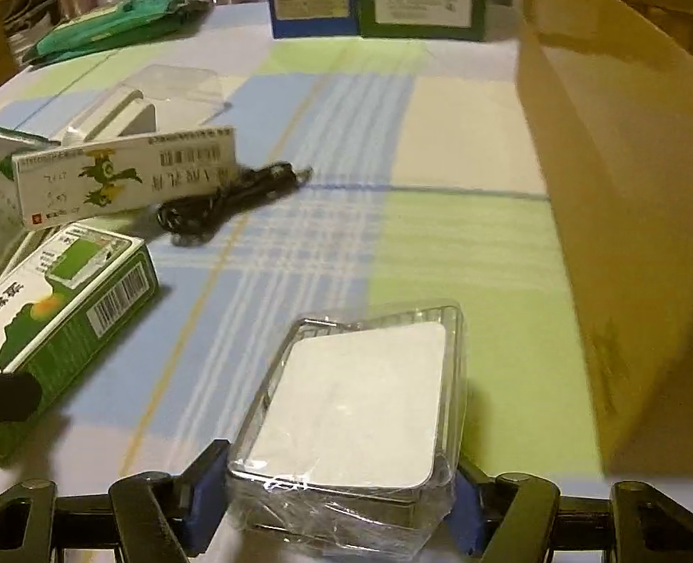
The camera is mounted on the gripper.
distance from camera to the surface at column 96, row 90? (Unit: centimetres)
Approximately 46.6 cm
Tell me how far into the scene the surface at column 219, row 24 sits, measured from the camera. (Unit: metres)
Approximately 0.586 m
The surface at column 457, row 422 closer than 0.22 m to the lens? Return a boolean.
True
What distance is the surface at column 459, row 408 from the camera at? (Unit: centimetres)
Approximately 12.3 cm
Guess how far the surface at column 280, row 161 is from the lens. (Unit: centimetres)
Approximately 30.9 cm
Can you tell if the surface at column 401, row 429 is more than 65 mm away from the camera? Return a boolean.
True
